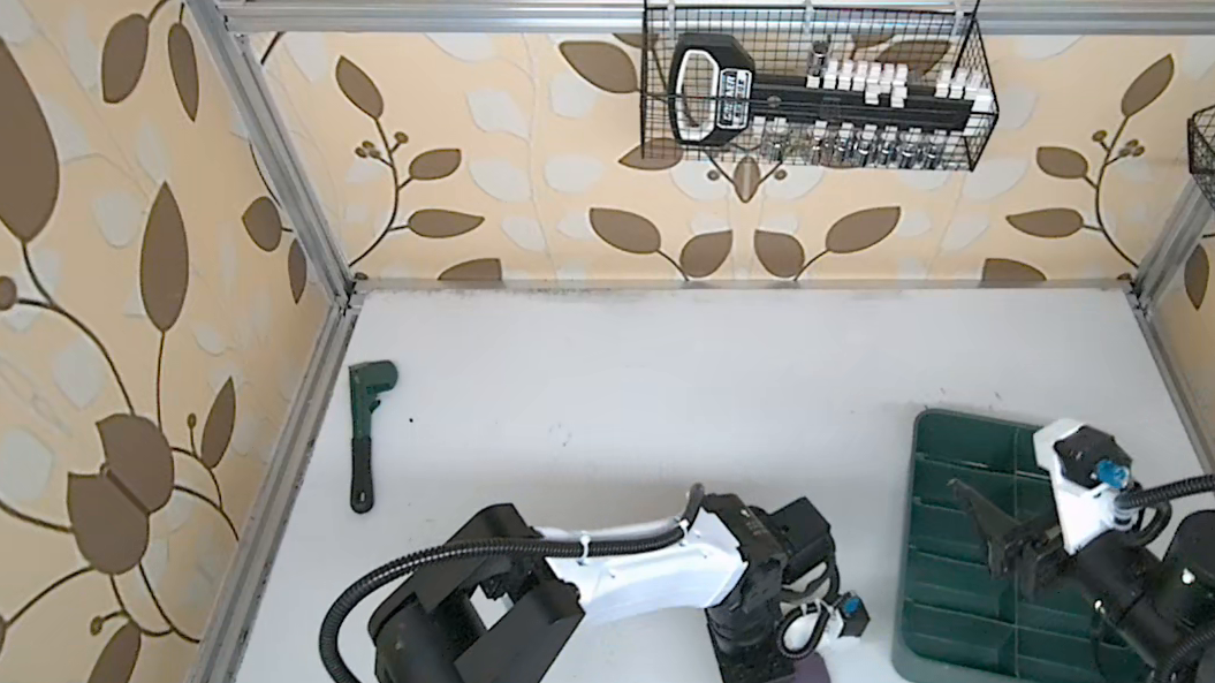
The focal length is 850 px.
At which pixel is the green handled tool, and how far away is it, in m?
(361, 438), 1.053 m
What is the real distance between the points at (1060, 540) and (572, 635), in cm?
34.6
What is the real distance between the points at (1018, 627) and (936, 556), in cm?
10.2
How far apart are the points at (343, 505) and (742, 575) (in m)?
0.582
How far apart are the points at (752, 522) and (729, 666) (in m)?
0.175
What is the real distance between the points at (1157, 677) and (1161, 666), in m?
0.013
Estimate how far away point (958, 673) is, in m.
0.794
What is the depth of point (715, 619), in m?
0.743
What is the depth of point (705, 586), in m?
0.619
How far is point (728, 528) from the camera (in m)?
0.645
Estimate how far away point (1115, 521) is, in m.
0.571
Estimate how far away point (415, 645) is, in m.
0.501
